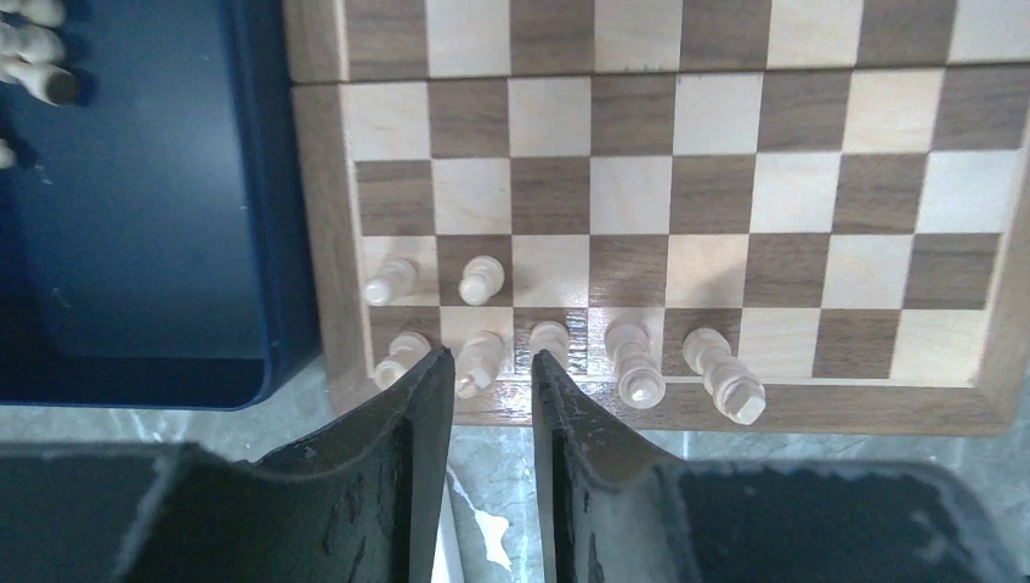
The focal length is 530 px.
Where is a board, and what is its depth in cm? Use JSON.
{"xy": [790, 194], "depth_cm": 19.7}
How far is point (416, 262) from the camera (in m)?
0.215
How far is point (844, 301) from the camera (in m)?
0.205
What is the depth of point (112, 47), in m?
0.226
